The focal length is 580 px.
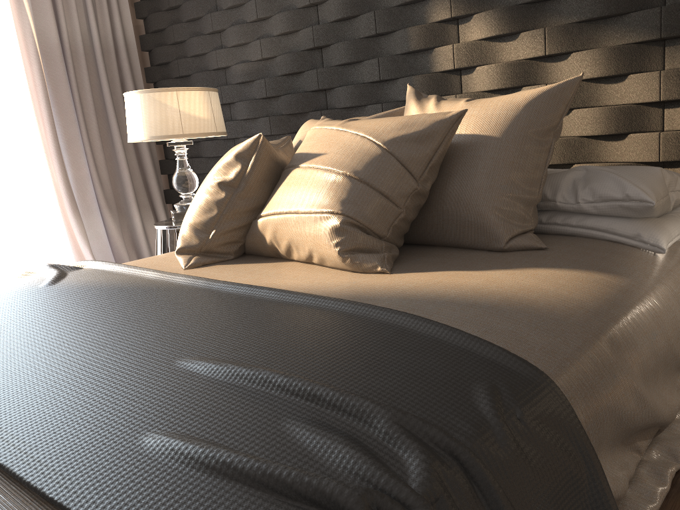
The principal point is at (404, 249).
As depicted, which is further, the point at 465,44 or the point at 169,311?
the point at 465,44

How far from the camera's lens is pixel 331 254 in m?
1.50

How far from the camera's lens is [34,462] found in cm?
70

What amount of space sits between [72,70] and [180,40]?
2.15 feet

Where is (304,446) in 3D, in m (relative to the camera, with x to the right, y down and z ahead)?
(-0.12, 0.24, 0.70)

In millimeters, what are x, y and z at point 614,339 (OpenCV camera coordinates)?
(410, 175, 1139)

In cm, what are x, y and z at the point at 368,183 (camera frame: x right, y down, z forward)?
(-9, -17, 153)

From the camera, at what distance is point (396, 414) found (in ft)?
2.42

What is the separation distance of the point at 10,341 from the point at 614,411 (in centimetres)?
113

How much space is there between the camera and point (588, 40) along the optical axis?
6.79ft

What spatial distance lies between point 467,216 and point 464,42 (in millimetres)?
1072

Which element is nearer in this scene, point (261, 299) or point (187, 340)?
point (187, 340)

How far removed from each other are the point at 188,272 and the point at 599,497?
125 centimetres

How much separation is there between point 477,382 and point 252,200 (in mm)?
1110

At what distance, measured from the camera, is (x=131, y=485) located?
64 centimetres

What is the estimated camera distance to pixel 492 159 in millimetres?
1627

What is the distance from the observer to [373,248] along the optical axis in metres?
1.51

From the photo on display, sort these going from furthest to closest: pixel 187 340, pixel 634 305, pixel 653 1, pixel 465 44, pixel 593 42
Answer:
pixel 465 44, pixel 593 42, pixel 653 1, pixel 634 305, pixel 187 340

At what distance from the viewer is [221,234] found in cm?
176

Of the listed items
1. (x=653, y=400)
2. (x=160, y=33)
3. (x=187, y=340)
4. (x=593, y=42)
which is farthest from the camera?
(x=160, y=33)

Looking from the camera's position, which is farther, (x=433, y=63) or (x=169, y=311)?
(x=433, y=63)

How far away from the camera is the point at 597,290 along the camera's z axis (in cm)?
130

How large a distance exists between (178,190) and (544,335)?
7.62 feet
